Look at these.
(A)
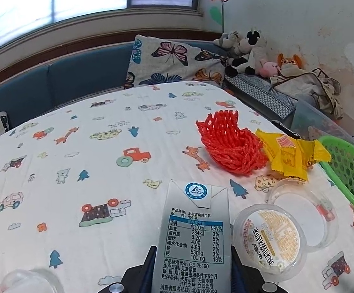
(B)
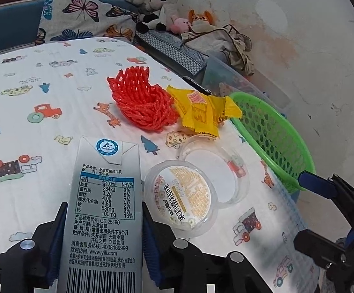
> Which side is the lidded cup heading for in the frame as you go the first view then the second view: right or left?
Left.
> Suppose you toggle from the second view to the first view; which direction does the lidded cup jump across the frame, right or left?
Right.
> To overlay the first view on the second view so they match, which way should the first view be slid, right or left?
Left.
